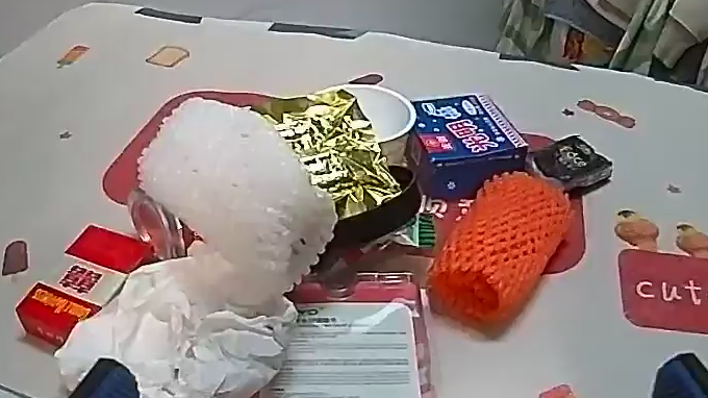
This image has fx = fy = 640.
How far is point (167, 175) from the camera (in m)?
0.355
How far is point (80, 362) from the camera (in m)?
0.311
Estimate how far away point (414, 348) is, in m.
0.365
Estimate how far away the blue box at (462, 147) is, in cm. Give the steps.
Actual span: about 8.7 cm
Edges: (415, 152), (525, 141)
Span in the image = sqrt((525 - 415)^2 + (152 - 141)^2) = 111 px
Depth = focal length * actual span / span in the image = 640 * 8.7 / 111 = 50.2 cm
